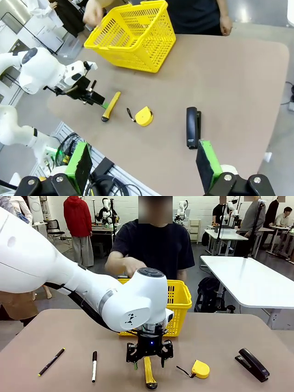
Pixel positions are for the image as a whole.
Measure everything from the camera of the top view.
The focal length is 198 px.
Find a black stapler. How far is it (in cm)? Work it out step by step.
Pixel: (192, 126)
Edge pixels: (193, 107), (193, 149)
Span in the image = 149 - 107 = 42 px
Real span ≈ 11.9 cm
Distance = focal length × real span / span in the image = 198 × 11.9 / 42 = 56.1 cm
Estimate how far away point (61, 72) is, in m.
0.600
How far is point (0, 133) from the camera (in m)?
0.751
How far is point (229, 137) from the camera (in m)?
0.494
